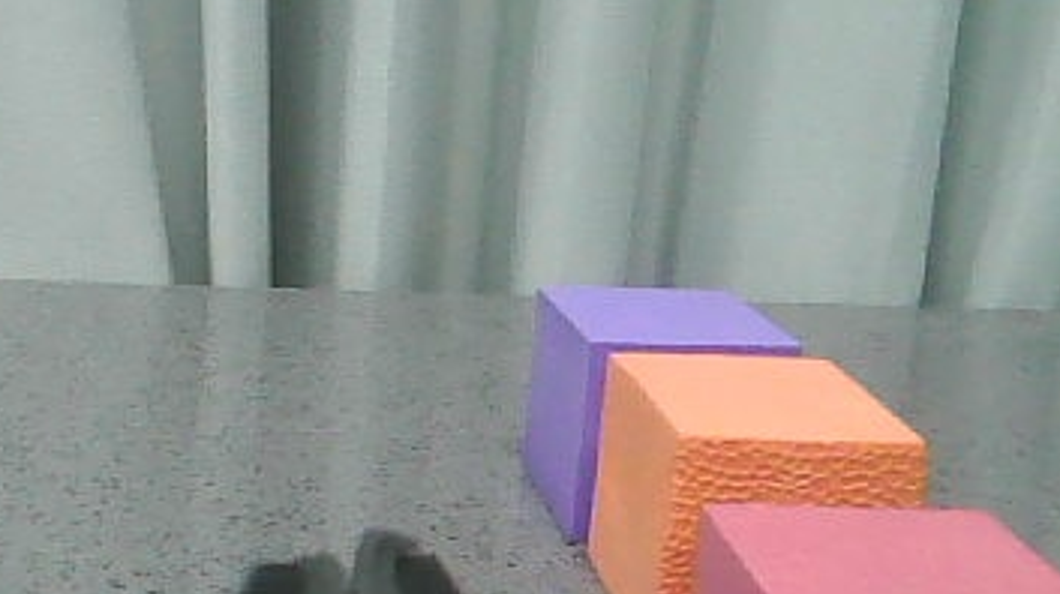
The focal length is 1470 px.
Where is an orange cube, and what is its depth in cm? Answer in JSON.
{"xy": [695, 427], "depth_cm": 33.8}
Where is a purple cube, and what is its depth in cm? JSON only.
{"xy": [590, 322], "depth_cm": 42.3}
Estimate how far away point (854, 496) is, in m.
0.340
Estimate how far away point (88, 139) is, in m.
0.652
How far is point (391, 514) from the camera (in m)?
0.432
